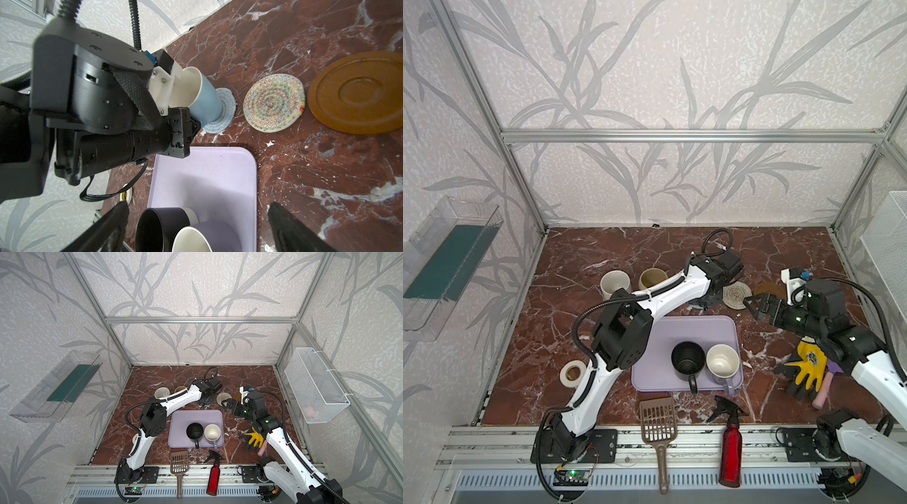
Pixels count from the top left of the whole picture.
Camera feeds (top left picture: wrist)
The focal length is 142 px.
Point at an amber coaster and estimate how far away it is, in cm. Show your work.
Location: (357, 91)
Endpoints: (355, 54), (355, 133)
Apparent size = 133 − 54 = 79 px
Physical size ≈ 10.8 cm
Depth = focal length × physical size / apparent size = 142 × 10.8 / 79 = 19.4 cm
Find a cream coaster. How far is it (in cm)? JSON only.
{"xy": [274, 102], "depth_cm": 26.1}
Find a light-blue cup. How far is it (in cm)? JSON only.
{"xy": [205, 102], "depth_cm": 25.8}
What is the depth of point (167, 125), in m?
0.199
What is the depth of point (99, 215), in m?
0.656
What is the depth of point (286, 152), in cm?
23.5
